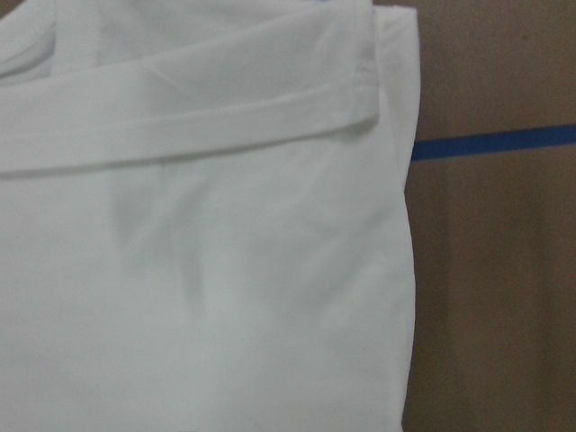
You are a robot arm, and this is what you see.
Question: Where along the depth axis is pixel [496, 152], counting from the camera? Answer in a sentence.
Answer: The distance between the lens and pixel [496, 152] is 212mm.

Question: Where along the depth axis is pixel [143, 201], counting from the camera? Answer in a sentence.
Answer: The distance between the lens and pixel [143, 201] is 236mm.

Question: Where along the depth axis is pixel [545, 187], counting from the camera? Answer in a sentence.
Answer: The distance between the lens and pixel [545, 187] is 209mm.

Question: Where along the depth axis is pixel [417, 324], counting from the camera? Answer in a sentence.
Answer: The distance between the lens and pixel [417, 324] is 218mm.

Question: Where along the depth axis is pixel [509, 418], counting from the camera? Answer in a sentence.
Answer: The distance between the lens and pixel [509, 418] is 211mm.

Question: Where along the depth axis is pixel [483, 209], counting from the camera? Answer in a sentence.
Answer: The distance between the lens and pixel [483, 209] is 213mm.

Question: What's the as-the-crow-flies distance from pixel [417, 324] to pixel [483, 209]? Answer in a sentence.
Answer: Taking depth into account, pixel [417, 324] and pixel [483, 209] are 69mm apart.

